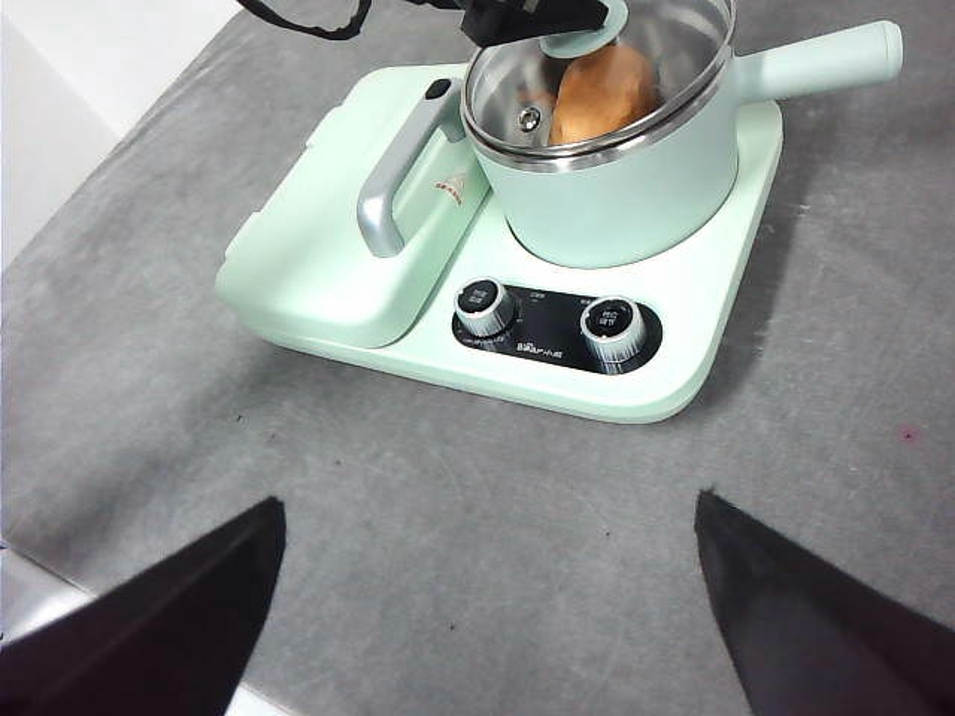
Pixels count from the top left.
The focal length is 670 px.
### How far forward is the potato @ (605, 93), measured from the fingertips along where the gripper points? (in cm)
29.6 cm more.

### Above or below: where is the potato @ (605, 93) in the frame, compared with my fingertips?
In the frame, the potato @ (605, 93) is above the fingertips.

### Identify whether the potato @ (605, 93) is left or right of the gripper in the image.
Right, no doubt.

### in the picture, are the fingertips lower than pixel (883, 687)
No.

